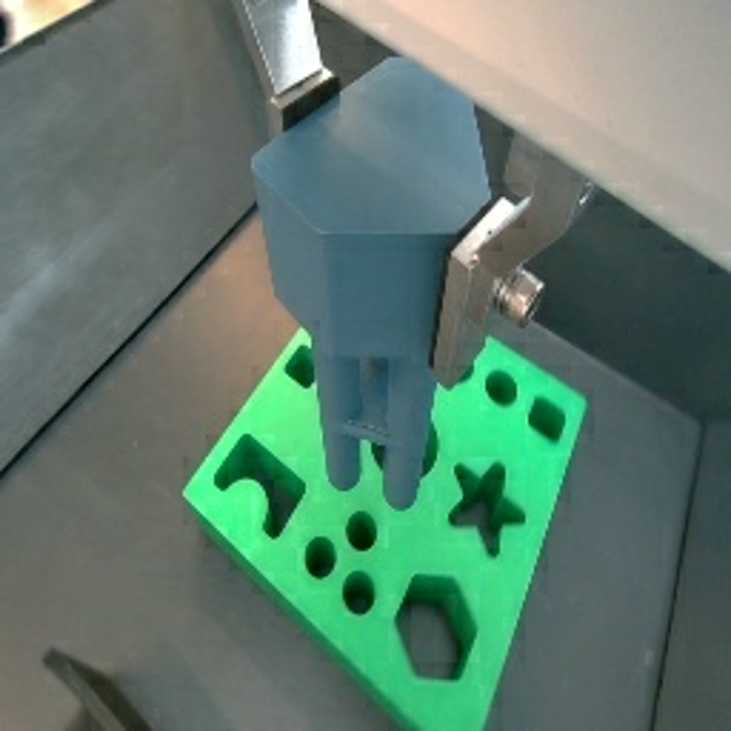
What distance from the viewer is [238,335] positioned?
0.45 meters

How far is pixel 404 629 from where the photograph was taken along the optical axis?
328 mm

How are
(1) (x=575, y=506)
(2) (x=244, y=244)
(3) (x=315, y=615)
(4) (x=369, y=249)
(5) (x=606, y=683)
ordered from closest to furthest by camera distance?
(4) (x=369, y=249), (3) (x=315, y=615), (5) (x=606, y=683), (1) (x=575, y=506), (2) (x=244, y=244)

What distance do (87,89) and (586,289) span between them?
503 mm

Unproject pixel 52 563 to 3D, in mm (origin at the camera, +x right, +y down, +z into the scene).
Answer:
(-239, 117, 346)

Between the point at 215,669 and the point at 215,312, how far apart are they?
25.4 cm

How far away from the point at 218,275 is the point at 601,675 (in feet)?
1.44

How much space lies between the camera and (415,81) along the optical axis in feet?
0.50

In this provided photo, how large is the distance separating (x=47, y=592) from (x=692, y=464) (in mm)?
546

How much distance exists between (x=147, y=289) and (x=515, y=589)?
15.48 inches

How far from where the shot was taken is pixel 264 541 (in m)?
0.31

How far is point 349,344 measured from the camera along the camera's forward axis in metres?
0.15

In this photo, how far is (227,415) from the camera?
408 millimetres

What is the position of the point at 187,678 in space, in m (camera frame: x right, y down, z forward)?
(-0.121, 0.167, 0.314)

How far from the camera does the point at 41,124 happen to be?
0.41m

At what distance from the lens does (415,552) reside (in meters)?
0.31

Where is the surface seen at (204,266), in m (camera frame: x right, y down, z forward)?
(-0.168, -0.081, 0.489)

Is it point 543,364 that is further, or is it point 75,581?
point 543,364

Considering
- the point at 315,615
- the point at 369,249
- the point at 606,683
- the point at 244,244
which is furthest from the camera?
the point at 244,244

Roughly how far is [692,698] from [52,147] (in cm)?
61.2

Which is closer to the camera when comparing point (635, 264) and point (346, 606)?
point (346, 606)

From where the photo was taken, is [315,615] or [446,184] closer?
[446,184]

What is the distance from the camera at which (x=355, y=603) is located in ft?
1.07
